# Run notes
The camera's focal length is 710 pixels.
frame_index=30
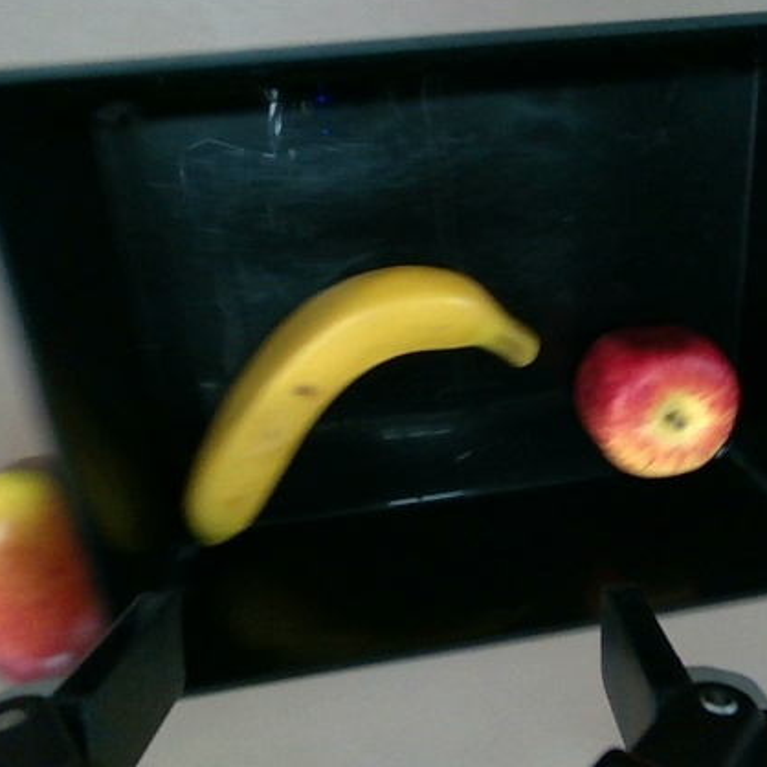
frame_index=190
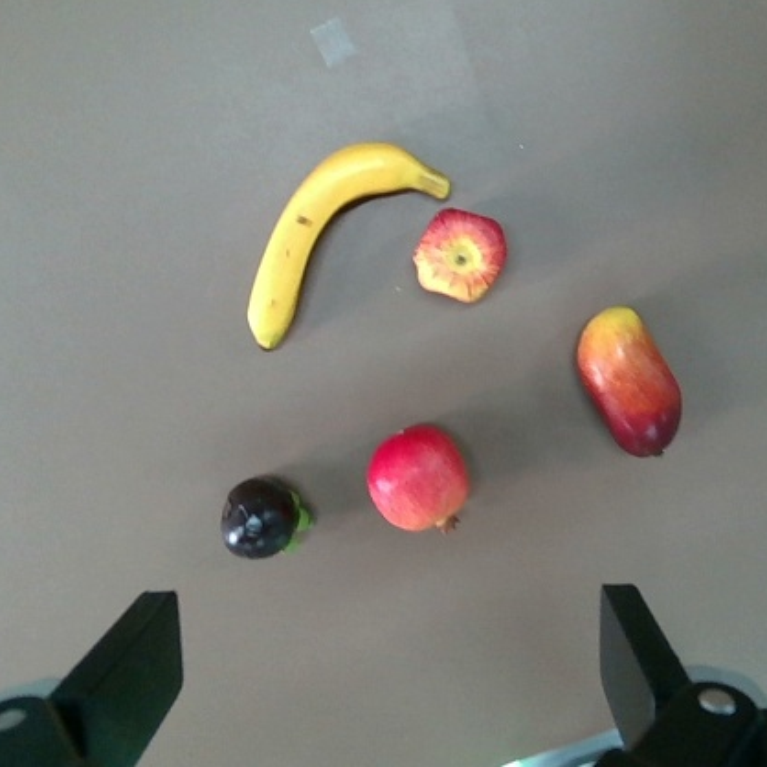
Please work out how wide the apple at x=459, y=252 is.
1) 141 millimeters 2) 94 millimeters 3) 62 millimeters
3) 62 millimeters
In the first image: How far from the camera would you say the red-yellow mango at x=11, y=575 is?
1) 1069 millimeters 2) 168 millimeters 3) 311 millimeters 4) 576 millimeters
3) 311 millimeters
